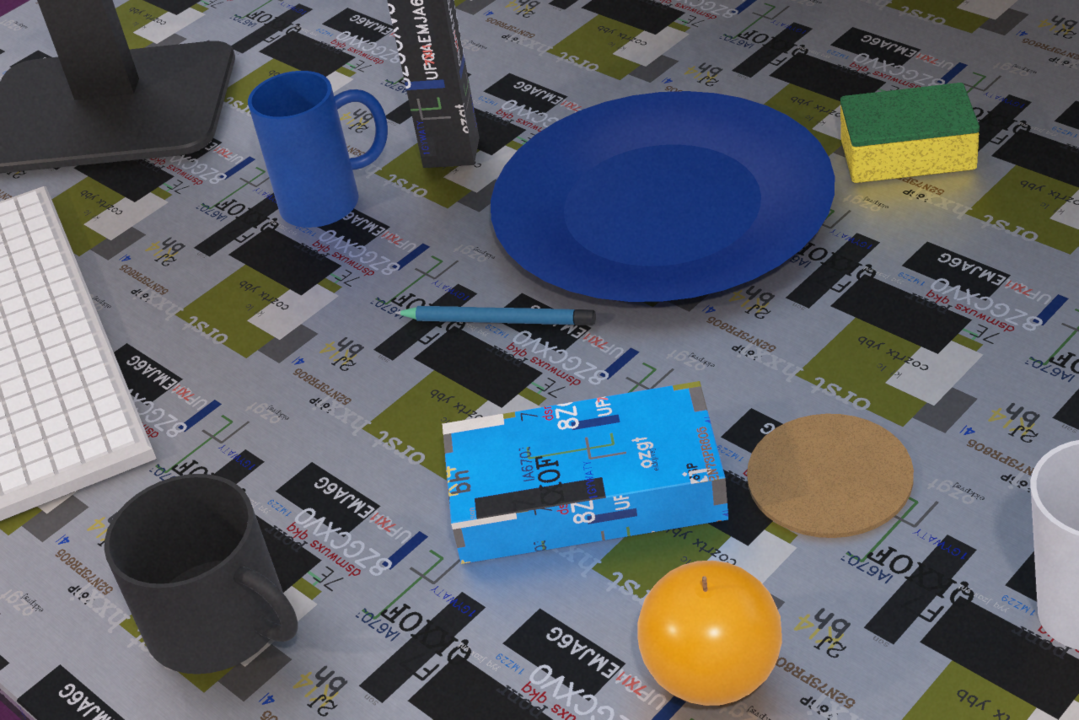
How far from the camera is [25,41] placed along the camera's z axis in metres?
1.613

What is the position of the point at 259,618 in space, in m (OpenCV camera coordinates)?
(-0.169, 0.156, 1.011)

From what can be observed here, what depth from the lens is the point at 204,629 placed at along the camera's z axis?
99.0cm

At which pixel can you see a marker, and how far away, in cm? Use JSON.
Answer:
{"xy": [501, 314], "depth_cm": 121.2}

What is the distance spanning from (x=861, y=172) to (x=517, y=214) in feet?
0.867

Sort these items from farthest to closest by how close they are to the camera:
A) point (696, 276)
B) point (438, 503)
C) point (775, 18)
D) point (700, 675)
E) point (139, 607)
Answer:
point (775, 18) → point (696, 276) → point (438, 503) → point (139, 607) → point (700, 675)

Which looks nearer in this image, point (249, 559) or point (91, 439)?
point (249, 559)

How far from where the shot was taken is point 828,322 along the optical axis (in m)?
1.176

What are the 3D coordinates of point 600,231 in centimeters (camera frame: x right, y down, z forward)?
(4.7, -9.8, 127.8)

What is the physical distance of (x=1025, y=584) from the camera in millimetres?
988

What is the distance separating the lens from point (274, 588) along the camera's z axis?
97.1 cm

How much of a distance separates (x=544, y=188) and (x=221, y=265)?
26.1 centimetres

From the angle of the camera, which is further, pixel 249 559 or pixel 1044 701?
pixel 249 559

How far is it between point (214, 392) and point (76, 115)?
0.409m

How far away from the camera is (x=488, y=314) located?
1.215m

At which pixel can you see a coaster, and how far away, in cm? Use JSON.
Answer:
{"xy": [830, 475], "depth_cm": 106.5}

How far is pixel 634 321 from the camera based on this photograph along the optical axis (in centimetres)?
120.3

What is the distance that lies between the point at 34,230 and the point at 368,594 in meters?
0.496

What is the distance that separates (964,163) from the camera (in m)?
1.275
